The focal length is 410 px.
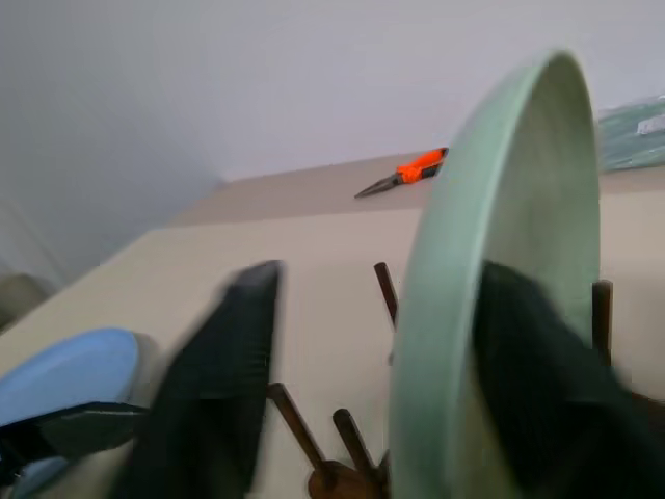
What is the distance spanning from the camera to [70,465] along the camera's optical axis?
304mm

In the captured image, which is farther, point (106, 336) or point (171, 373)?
point (106, 336)

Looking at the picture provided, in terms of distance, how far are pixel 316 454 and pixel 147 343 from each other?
10.97 inches

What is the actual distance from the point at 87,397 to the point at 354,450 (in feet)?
0.953

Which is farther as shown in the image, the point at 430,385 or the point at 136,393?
the point at 136,393

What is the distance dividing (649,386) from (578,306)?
6.7cm

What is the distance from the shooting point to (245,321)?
7.5 cm

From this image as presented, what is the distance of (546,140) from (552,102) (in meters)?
0.017

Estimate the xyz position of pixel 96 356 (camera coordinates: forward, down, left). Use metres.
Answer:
(0.411, 0.108, 0.234)

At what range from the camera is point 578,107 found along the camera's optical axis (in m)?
0.173

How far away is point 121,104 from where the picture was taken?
2.778ft

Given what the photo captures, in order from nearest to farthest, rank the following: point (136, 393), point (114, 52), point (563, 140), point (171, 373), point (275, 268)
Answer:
point (171, 373)
point (275, 268)
point (563, 140)
point (136, 393)
point (114, 52)

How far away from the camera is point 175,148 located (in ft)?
2.802

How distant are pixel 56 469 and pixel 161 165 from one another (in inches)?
27.78

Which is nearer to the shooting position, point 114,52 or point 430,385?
point 430,385

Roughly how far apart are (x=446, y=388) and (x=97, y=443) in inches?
8.04

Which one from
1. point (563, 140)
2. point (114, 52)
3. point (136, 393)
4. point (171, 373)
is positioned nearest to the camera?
point (171, 373)

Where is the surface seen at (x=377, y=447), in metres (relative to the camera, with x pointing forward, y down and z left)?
(0.243, 0.118, -0.030)

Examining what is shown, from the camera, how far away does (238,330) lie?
0.240ft

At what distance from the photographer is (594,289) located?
19.2cm

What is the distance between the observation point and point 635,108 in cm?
43.8

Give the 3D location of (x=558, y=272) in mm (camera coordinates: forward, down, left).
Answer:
(195, 11, -110)

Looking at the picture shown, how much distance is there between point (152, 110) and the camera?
2.715 feet
